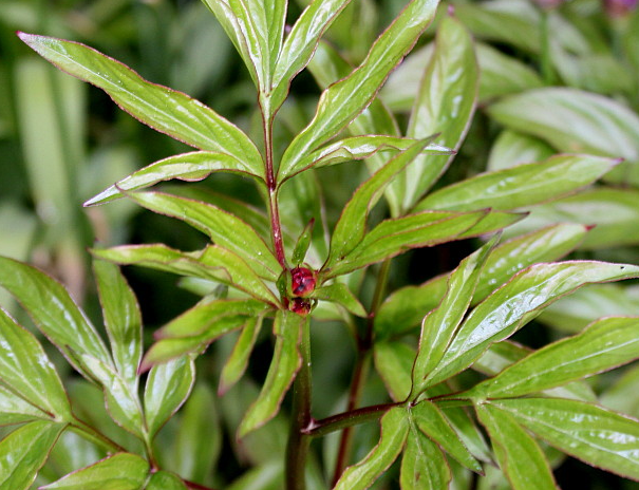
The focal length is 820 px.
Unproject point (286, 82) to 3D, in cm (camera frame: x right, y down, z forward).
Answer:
(-2, -8, 38)

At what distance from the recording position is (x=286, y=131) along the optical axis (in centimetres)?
60

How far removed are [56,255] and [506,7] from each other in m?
0.64

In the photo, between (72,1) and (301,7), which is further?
(72,1)

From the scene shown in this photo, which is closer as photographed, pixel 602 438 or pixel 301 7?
pixel 602 438

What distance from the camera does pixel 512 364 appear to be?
379mm

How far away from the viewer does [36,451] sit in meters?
0.39

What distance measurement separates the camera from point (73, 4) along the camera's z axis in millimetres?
1411

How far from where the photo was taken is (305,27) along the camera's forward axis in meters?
0.38

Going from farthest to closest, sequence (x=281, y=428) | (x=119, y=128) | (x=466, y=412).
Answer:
(x=119, y=128) > (x=281, y=428) > (x=466, y=412)

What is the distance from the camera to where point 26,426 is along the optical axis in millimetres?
394

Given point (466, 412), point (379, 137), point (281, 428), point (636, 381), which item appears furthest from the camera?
point (281, 428)

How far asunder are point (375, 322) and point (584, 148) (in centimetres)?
26

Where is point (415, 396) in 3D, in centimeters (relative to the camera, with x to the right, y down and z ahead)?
(4, 7, 36)

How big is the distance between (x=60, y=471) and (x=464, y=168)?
17.4 inches

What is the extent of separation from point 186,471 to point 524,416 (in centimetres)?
30

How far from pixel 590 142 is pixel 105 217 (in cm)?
64

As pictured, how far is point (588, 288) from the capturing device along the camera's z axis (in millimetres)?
586

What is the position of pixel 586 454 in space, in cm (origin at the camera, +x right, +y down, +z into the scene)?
(12, 10, 38)

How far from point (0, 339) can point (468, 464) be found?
0.77 ft

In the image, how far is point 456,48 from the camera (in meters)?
0.52

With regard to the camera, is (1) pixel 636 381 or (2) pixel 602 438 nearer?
(2) pixel 602 438

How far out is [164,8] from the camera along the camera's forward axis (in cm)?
115
